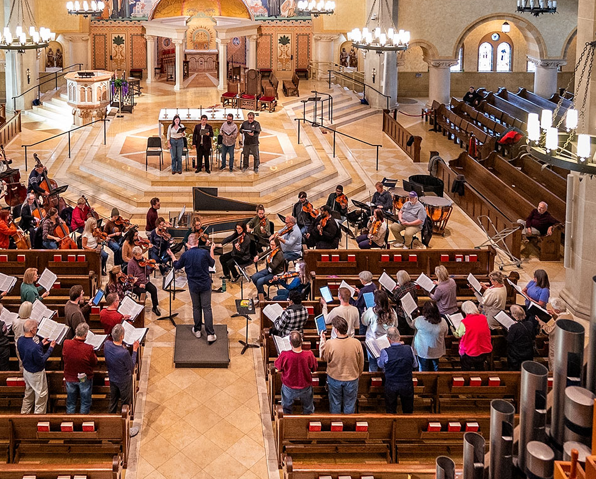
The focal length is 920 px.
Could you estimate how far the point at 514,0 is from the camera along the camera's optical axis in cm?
2967

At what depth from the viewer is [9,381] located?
30.1 feet

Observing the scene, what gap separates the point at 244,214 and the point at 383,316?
7.38 meters

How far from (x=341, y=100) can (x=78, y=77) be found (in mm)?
8504

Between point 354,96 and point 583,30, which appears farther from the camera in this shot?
point 354,96

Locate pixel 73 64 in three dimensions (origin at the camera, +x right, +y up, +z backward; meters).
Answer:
(-7.52, 5.90, -30.22)

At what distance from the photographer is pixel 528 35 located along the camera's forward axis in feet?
98.9

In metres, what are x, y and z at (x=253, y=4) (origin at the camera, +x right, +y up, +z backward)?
(-1.56, 8.27, -32.12)

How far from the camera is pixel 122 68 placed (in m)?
31.7

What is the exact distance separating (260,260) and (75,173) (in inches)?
292

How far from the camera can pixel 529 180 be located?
57.2 ft

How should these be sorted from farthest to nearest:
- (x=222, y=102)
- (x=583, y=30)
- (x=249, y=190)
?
(x=222, y=102), (x=249, y=190), (x=583, y=30)

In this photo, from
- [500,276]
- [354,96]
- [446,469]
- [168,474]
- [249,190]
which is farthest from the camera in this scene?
[354,96]

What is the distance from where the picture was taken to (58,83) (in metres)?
29.5

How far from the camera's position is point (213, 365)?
11.1 metres

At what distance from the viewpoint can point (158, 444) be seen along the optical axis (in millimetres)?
9185

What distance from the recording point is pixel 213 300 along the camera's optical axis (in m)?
13.5

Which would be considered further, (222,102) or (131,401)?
(222,102)

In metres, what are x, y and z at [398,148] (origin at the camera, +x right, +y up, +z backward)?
(2.45, 2.23, -22.95)

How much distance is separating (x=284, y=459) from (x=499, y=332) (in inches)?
141

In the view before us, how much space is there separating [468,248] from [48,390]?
7794 millimetres

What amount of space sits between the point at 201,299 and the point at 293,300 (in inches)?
47.0

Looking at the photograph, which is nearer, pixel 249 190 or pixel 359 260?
pixel 359 260
